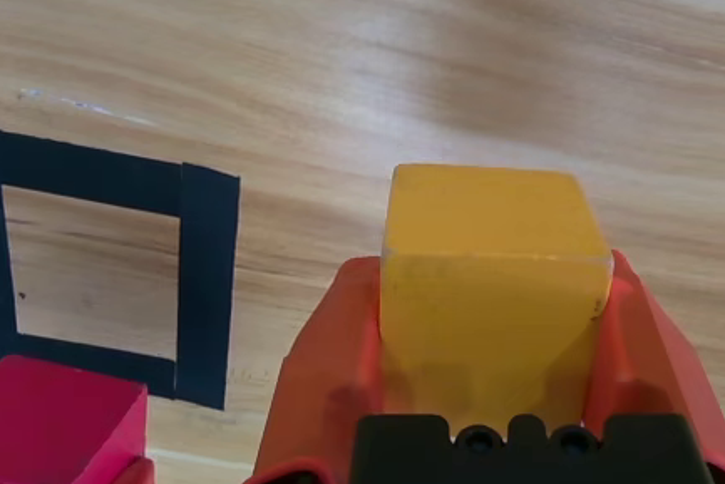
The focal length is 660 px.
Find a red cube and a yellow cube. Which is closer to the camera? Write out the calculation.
Red cube: at (19, 459), depth: about 15.4 cm
Yellow cube: at (498, 255), depth: about 11.4 cm
Depths: 11.4 < 15.4
Closer to the camera: yellow cube
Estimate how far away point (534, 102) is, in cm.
20.5
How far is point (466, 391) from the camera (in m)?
0.127
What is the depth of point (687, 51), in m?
0.196
